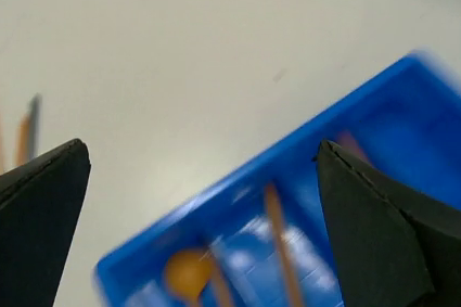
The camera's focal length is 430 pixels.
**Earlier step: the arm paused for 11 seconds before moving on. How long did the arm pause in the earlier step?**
It paused for 11 seconds.

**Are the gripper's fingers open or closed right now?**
The gripper is open, with a wide gap between its two fingers.

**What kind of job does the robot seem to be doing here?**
Possibly sorting utensils or similar items

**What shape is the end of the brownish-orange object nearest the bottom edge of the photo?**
It looks rounded, a bit like the bowl of a spoon.

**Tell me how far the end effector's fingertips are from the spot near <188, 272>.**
approx. 27.9 centimeters

